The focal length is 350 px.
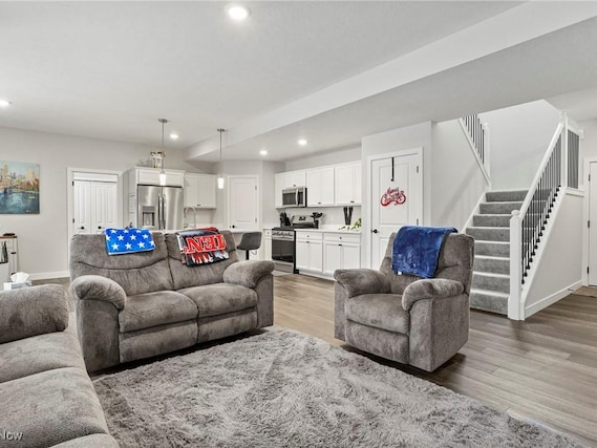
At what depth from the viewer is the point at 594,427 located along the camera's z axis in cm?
187

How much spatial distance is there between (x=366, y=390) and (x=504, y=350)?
1471mm

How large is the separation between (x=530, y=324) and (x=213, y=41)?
4120 millimetres

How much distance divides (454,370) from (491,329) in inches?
48.0

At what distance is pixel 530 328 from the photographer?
11.5 ft

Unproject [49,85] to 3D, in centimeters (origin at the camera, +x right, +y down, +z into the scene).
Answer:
(-282, -157, 404)

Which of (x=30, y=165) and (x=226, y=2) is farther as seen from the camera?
(x=30, y=165)

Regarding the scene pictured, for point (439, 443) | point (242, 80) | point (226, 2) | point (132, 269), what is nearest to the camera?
point (439, 443)

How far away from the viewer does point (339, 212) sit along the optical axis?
7.04 m

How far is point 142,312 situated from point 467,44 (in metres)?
3.29

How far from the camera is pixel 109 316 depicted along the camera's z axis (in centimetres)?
255

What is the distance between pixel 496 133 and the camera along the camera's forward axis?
6612 mm

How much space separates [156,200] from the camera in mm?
6727

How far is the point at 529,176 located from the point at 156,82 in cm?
614

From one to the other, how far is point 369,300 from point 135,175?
5.41 metres

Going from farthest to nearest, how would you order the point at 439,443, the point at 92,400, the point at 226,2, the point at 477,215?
the point at 477,215
the point at 226,2
the point at 439,443
the point at 92,400

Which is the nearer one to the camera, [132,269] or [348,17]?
[348,17]

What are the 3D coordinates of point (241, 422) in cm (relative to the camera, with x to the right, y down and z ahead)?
(-30, 105, 188)

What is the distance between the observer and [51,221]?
6.23m

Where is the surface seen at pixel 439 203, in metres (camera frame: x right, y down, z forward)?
(1.92, -0.29, 4.83)

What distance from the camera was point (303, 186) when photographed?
7273 mm

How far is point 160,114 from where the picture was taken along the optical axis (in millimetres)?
5161

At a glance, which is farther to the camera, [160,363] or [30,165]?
[30,165]
